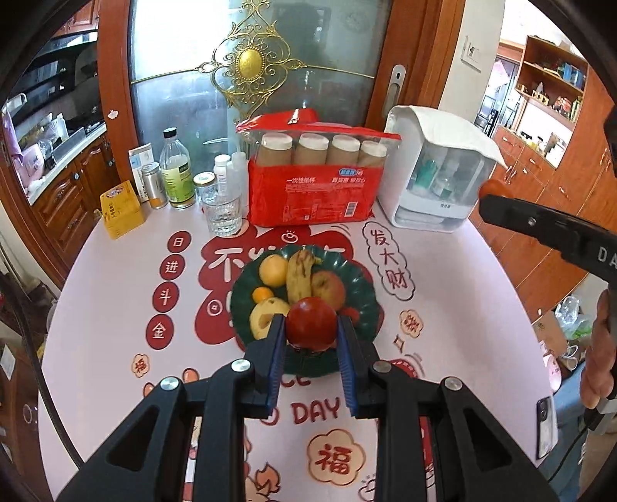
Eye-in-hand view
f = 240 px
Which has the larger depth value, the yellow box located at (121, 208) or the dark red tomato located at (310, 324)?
the yellow box
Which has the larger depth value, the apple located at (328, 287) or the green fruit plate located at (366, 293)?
the green fruit plate
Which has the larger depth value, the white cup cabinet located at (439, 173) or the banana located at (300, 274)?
the white cup cabinet
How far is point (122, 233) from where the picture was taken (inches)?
17.0 in
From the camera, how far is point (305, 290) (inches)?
12.7 in
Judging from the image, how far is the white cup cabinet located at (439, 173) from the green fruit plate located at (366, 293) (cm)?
32.4 cm
